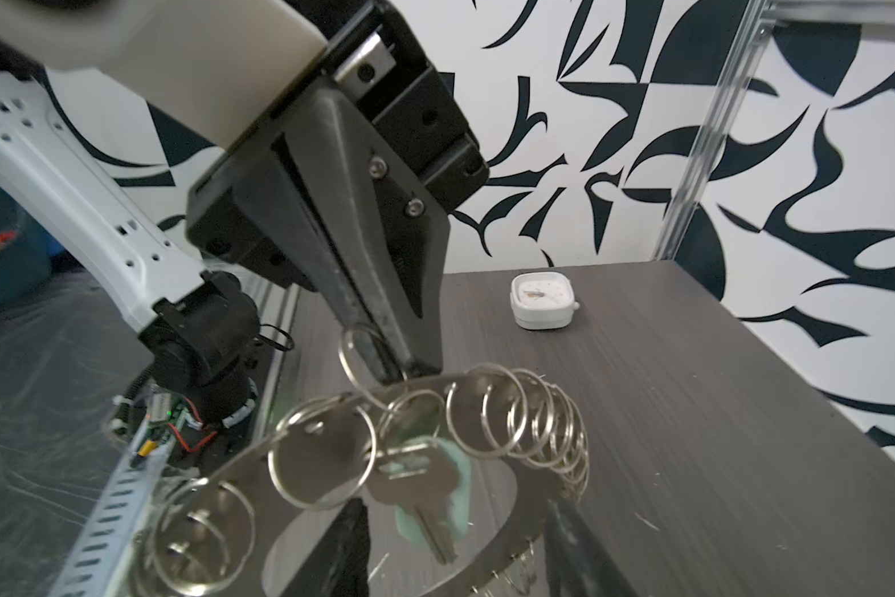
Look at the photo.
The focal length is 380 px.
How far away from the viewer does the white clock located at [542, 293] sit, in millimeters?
588 millimeters
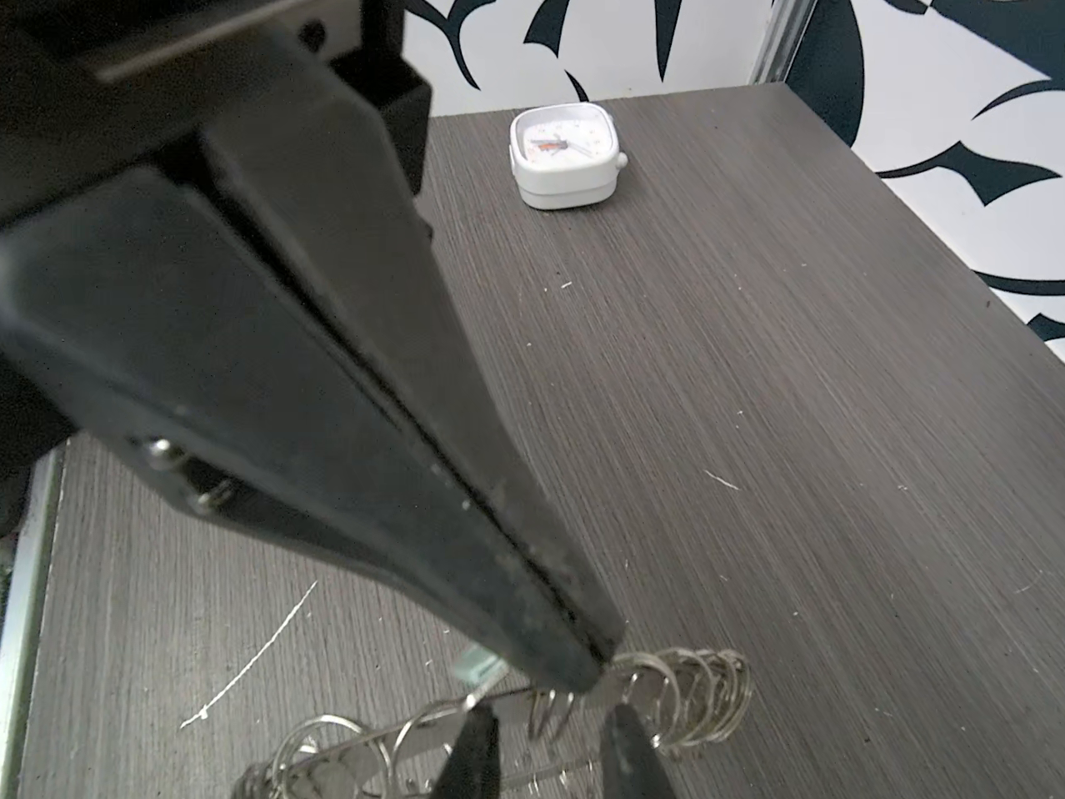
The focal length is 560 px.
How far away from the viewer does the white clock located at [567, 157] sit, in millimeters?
478 millimeters
